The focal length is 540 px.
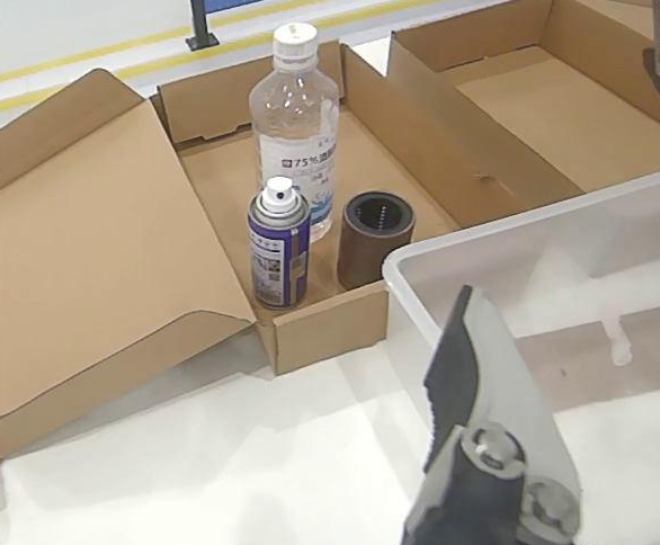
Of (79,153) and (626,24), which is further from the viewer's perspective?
(626,24)

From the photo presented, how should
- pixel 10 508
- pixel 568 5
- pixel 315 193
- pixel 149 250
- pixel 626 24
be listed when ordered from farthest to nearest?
pixel 568 5 > pixel 626 24 > pixel 315 193 > pixel 149 250 > pixel 10 508

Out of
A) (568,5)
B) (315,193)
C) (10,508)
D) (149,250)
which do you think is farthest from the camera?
(568,5)

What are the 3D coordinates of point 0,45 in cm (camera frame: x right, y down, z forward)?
(-143.5, -102.6, 209.4)

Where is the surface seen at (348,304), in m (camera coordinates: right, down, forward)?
(0.011, 0.021, 0.376)

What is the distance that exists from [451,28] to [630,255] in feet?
1.064

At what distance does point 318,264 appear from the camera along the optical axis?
476 mm

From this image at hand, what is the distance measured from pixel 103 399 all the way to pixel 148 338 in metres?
0.067

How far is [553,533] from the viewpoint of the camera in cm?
8.9

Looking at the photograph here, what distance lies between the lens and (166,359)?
33.8cm

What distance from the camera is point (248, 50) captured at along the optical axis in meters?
2.387

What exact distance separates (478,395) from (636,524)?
325 millimetres

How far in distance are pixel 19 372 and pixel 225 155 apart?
307mm

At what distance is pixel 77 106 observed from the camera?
50.0 centimetres

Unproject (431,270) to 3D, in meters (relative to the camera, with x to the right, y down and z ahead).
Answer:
(0.064, -0.001, 0.378)

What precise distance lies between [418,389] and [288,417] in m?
0.089

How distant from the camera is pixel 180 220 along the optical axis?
1.364 ft

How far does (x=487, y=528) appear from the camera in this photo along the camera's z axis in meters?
0.079

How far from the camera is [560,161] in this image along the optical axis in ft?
1.888

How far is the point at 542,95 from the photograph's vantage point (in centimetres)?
65.1

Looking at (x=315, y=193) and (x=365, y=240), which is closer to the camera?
(x=365, y=240)

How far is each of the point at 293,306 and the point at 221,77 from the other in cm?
26.9

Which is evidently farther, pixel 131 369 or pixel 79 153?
pixel 79 153
